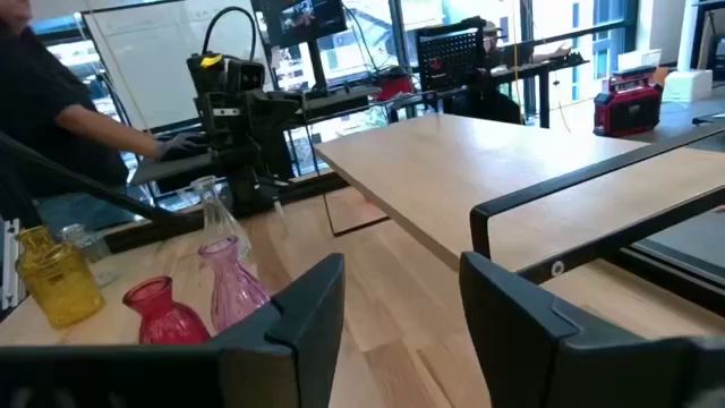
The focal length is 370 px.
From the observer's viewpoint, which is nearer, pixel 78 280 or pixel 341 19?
pixel 78 280

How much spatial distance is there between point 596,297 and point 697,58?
4.654m

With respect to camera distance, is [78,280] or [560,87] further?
[560,87]

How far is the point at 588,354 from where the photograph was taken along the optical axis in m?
0.053

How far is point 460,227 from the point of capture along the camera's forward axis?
0.209 meters

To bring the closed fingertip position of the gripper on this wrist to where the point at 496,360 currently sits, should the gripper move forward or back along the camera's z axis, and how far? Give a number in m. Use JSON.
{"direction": "back", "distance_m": 0.028}

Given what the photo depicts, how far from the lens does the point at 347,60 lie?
11.201 ft

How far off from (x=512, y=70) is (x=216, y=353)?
3125 mm

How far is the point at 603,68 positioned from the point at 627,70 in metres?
0.401

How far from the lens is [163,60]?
9.581ft

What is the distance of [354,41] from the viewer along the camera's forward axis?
11.088ft

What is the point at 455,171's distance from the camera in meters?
0.298

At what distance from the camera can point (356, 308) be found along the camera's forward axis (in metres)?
0.397

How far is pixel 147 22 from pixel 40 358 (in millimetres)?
3543

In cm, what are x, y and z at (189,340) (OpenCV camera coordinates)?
(-14.9, 11.2, 30.2)

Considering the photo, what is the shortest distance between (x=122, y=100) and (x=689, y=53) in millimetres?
5223

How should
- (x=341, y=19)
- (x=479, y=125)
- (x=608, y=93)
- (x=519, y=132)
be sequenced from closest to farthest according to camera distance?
(x=519, y=132)
(x=479, y=125)
(x=341, y=19)
(x=608, y=93)

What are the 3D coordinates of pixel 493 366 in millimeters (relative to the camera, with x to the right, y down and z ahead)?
(28, 37, 84)

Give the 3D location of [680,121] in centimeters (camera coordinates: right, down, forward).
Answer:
(282.8, -75.5, 330.4)

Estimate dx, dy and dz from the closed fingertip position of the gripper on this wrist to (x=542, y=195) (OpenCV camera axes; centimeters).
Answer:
(6.1, -2.2, 4.3)

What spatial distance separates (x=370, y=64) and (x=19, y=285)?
329.5 cm

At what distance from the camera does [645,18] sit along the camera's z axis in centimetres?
371.2

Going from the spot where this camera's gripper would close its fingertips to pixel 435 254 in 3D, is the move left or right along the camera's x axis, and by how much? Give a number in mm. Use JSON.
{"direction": "right", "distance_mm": 26}

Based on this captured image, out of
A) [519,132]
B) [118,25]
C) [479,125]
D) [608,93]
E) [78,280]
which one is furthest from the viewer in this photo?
[608,93]

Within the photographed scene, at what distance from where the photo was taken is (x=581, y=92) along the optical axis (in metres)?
3.544

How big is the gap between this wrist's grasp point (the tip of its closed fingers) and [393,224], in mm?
464

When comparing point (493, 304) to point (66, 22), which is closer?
point (493, 304)
